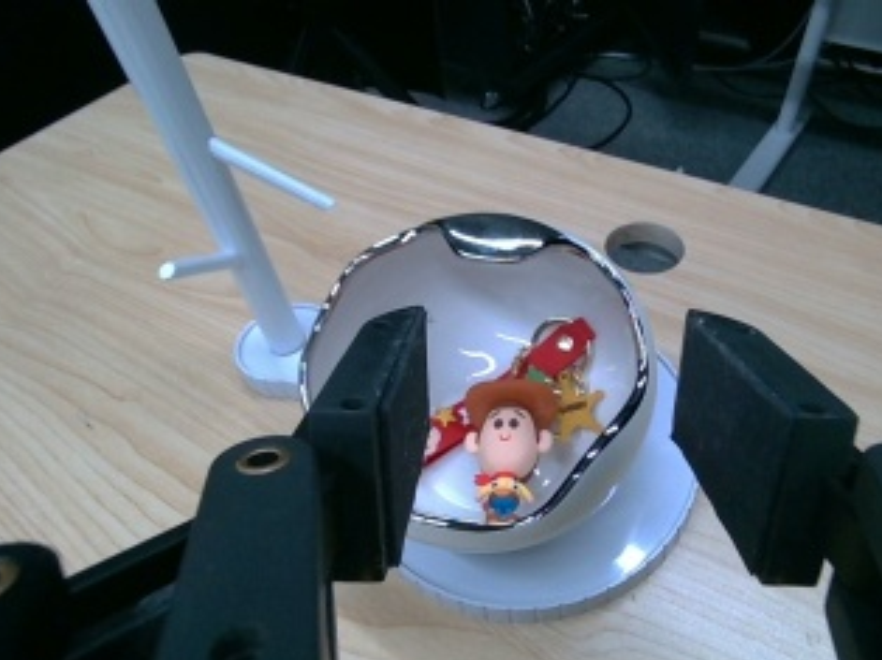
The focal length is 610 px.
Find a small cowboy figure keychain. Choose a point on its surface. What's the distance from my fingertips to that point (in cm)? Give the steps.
Where the fingertips would meet: at (552, 383), depth: about 11.2 cm
Small cowboy figure keychain: at (512, 405), depth: about 25.8 cm
Forward = object depth - fingertip depth = 25.8 - 11.2 = 14.6 cm
Right of the fingertips: about -0.5 cm
Down from the fingertips: about 2.0 cm
Total distance = sqrt(forward^2 + right^2 + down^2) = sqrt(14.6^2 + (-0.5)^2 + 2.0^2) = 14.7 cm
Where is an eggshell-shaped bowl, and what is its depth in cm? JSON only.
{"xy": [487, 245], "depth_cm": 22.7}
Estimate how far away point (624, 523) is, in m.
0.259
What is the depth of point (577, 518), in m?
0.214
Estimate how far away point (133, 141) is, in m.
0.525
